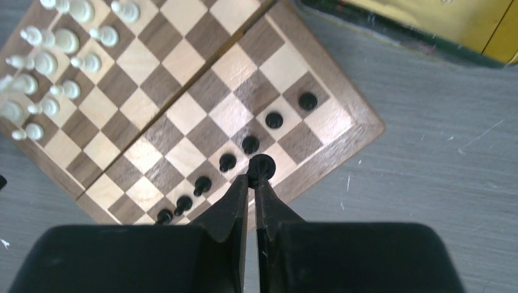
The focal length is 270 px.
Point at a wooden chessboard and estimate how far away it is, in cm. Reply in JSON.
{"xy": [191, 101], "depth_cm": 23.8}
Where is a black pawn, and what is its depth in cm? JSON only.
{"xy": [204, 183], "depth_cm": 25.3}
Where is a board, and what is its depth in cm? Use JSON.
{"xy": [275, 66], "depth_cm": 22.4}
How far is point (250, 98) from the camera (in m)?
0.233
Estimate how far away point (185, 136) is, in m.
0.248
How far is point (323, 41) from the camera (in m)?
0.239
